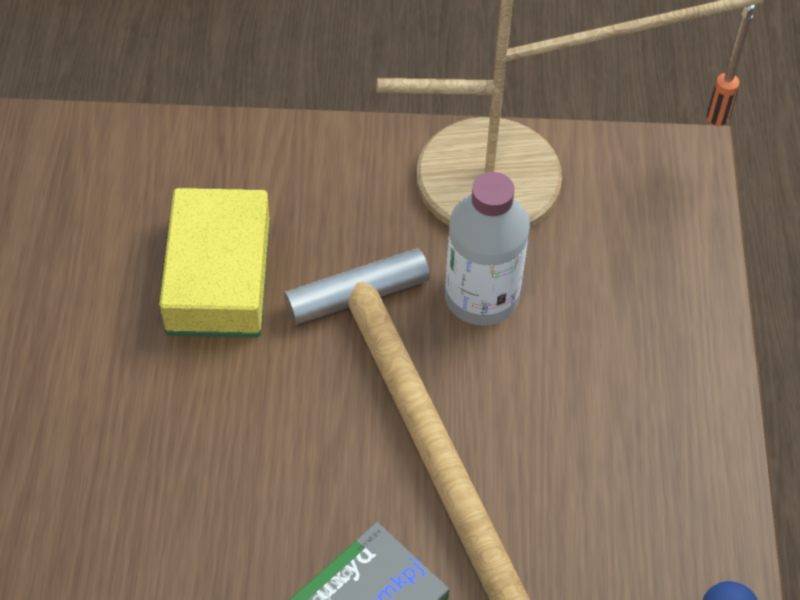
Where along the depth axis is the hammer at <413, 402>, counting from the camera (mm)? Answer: 1105
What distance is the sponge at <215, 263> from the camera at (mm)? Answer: 1152
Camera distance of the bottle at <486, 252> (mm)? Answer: 1097
